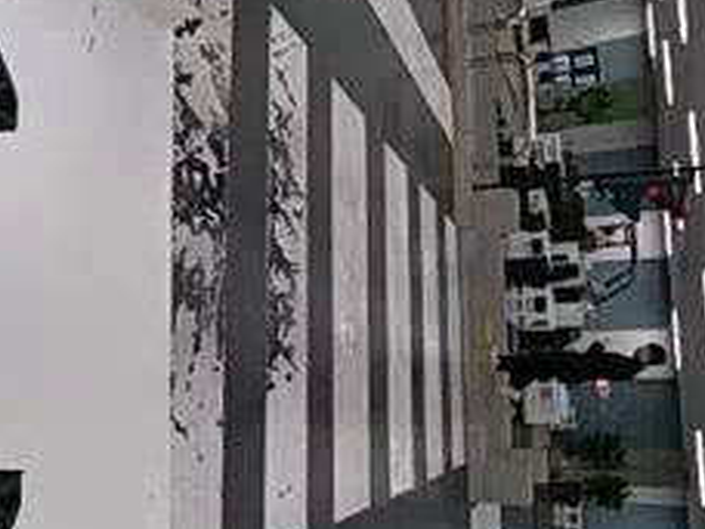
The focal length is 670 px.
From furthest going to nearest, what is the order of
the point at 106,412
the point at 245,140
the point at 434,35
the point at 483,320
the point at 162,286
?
the point at 483,320 > the point at 434,35 > the point at 245,140 > the point at 162,286 > the point at 106,412

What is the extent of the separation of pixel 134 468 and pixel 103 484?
0.047 metres

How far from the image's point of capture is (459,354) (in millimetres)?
6288

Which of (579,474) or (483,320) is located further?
(579,474)

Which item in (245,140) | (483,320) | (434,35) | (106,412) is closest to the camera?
(106,412)

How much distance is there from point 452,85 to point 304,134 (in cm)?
402.8

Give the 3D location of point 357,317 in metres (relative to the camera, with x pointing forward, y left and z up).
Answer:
(3.648, -0.013, -0.286)

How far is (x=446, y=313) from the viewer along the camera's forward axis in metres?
5.898

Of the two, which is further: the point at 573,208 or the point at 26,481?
the point at 573,208

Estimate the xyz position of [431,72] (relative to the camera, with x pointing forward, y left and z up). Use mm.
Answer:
(6024, -654, 1652)

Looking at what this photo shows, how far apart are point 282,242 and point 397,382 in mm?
1786

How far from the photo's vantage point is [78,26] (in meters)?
0.622

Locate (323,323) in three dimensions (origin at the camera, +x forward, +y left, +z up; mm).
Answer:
(3186, 148, -280)

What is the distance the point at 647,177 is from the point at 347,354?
12.944 feet

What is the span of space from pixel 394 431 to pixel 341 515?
0.998m

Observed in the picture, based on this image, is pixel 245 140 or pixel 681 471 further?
pixel 681 471

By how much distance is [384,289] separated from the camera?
4.192 metres

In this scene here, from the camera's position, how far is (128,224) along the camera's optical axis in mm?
671

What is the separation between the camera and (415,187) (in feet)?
16.883

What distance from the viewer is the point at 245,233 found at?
2.519 meters

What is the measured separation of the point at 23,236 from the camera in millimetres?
533

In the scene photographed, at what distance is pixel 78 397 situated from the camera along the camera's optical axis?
22.78 inches

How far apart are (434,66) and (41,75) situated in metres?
5.865
